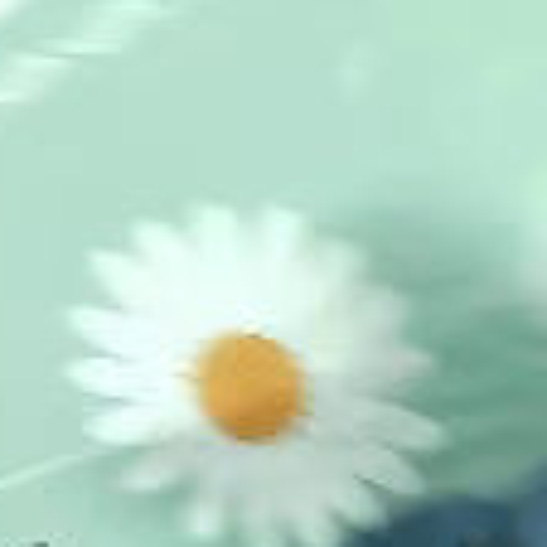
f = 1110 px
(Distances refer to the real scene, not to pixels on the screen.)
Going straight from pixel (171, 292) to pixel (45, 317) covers 5 cm.
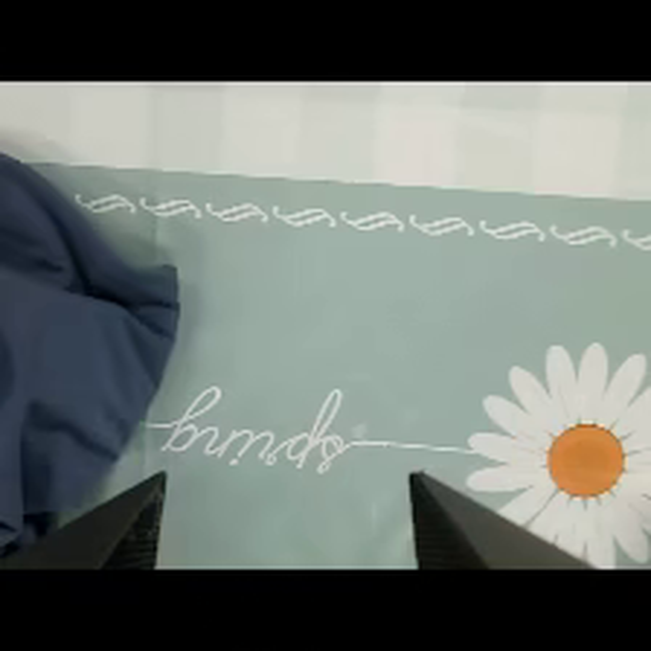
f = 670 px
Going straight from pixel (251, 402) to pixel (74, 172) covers 15 cm.
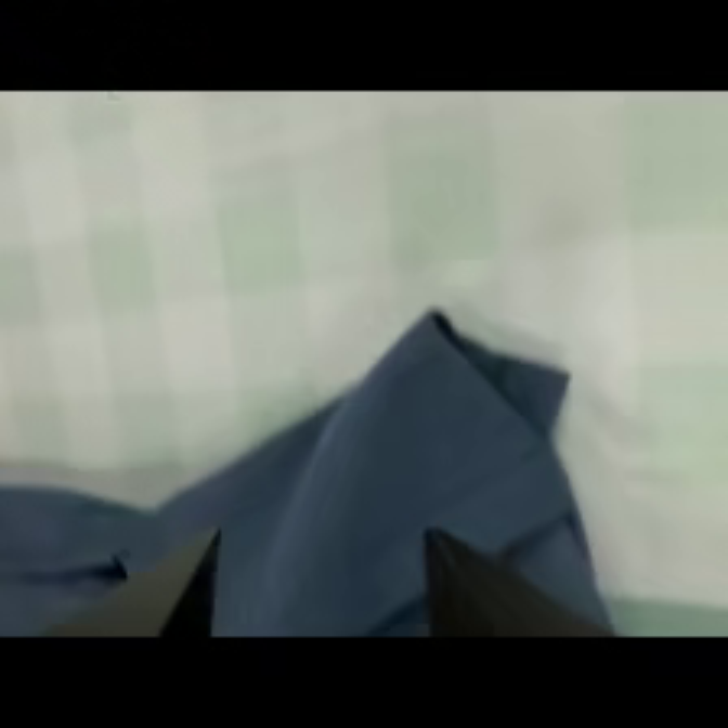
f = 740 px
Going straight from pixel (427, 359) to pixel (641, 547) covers 9 cm.
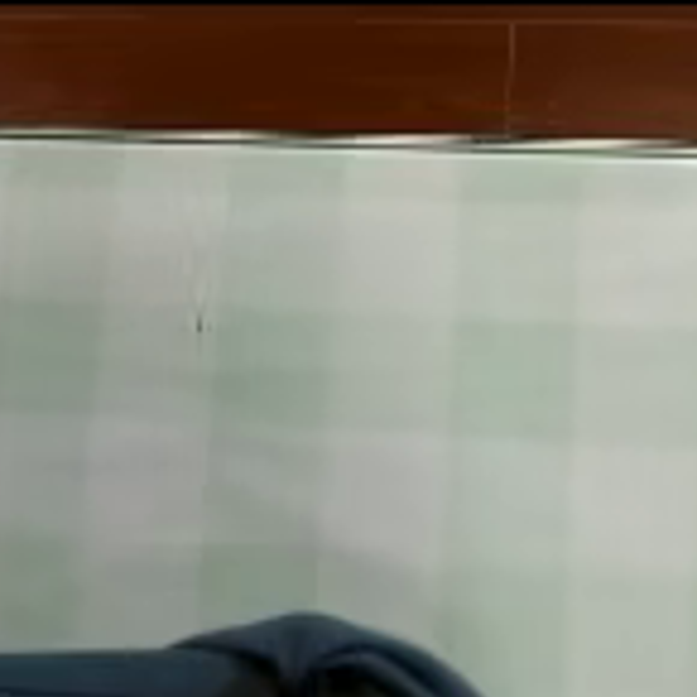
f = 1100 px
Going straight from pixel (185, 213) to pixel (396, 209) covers 7 cm.
